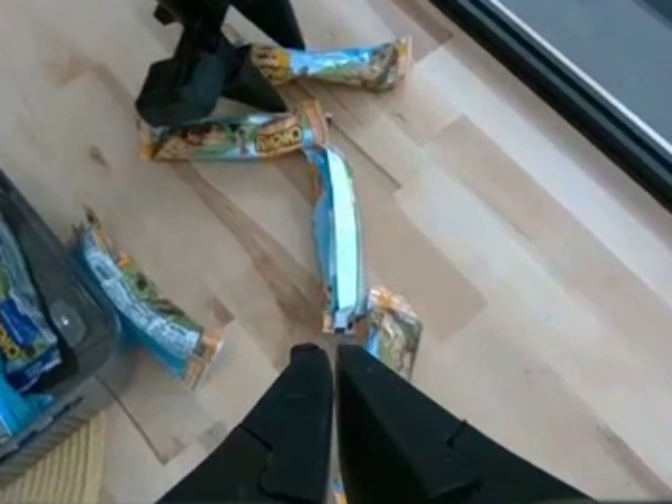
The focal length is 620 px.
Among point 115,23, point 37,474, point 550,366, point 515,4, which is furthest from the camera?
point 515,4

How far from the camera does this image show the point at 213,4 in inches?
14.54

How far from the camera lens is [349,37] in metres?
0.48

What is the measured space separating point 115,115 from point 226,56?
11.7 centimetres

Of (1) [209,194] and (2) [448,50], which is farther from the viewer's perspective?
(2) [448,50]

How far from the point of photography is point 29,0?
47.6cm

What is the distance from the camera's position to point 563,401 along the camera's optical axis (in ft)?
1.26

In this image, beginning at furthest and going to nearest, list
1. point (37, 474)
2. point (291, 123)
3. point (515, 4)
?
1. point (515, 4)
2. point (291, 123)
3. point (37, 474)

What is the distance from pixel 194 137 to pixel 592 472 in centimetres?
32.1

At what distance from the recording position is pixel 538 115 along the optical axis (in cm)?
46.1

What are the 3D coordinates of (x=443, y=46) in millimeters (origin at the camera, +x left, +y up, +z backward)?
(-79, 153, -480)

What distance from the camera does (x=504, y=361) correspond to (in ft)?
1.28

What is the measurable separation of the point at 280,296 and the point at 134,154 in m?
0.15

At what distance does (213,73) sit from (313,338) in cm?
16.9

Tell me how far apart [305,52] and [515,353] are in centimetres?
24.6

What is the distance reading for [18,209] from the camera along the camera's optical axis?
14.83 inches

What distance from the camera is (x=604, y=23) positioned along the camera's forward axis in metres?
1.62

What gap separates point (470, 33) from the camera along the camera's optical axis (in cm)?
48.4

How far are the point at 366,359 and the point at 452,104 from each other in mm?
390

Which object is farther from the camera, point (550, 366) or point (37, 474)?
point (550, 366)

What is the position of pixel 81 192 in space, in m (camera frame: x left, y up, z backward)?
(0.175, 0.041, -0.416)

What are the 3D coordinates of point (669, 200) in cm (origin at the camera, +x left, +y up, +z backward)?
(-22.0, 3.4, -43.4)

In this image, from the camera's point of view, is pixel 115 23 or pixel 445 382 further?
pixel 115 23
